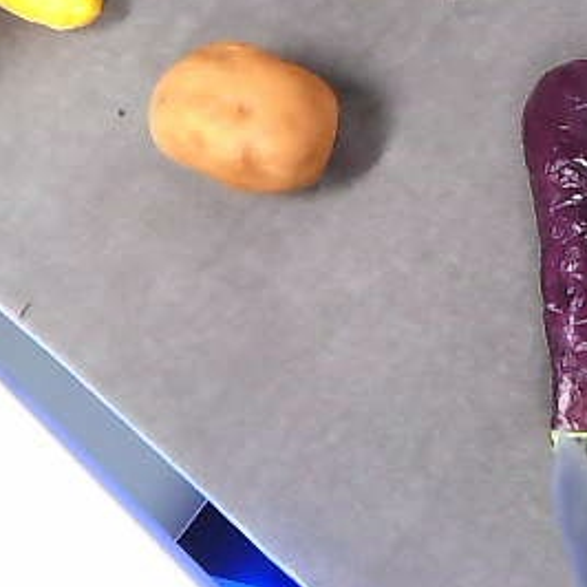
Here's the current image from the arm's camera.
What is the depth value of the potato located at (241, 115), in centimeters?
42.0 centimeters.
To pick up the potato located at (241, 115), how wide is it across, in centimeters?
I'd estimate 5.8 centimeters.
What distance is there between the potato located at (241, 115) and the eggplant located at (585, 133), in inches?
I'd say 5.4 inches.
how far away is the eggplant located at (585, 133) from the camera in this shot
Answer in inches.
That's 14.7 inches.
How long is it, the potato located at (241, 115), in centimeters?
I'd put the potato located at (241, 115) at 8.6 centimeters.
